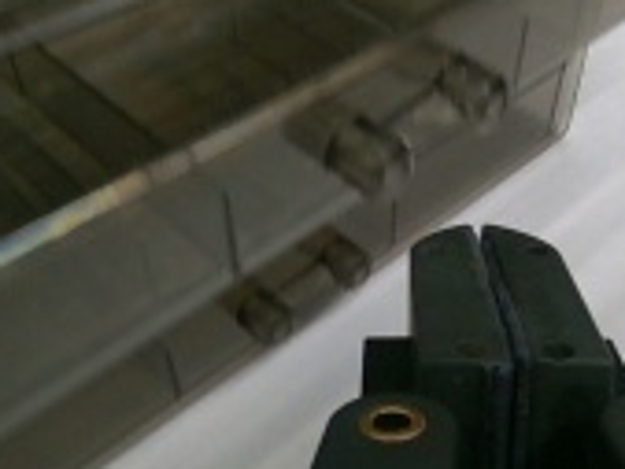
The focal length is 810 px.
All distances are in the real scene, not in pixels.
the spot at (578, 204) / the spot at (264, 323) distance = 115 millimeters
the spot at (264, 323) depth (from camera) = 187 millimeters
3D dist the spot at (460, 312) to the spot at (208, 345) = 110 millimeters
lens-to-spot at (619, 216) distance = 241 millimeters
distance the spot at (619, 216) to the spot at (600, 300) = 36 millimeters
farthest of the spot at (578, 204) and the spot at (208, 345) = the spot at (578, 204)
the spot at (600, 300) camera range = 219 millimeters
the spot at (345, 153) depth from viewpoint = 127 millimeters
